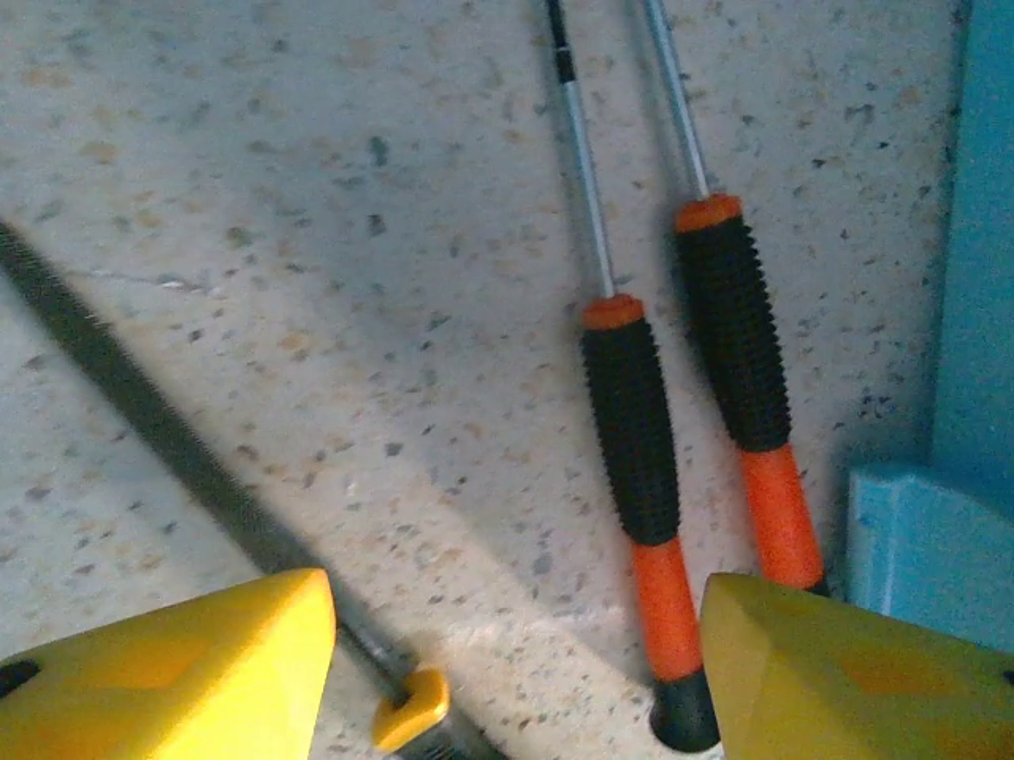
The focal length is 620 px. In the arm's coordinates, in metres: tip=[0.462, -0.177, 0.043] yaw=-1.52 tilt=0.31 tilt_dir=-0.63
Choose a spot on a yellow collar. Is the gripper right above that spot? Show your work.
Yellow collar: pixel (409, 708)
Where the gripper would land: (488, 521)
Offset right in the image ~ -0.017 m
Offset up in the image ~ -0.035 m
Image right, in the arm's axes = (cos(yaw), sin(yaw)) = (cos(-1.52), sin(-1.52)) = (0.051, -0.999)
Image up, in the arm's axes = (-sin(yaw), cos(yaw)) = (0.999, 0.051)
Move = offset right * image right + offset up * image up = -0.017 * (0.051, -0.999) + (-0.035) * (0.999, 0.051) = (-0.036, 0.015) m
New position = tip + move = (0.462, -0.177) + (-0.036, 0.015) = (0.426, -0.162) m
Distance to move = sqrt((-0.036)**2 + 0.015**2) = 0.039 m
Lined up (within 0.02 m)? 0.039 >= 0.02, so no
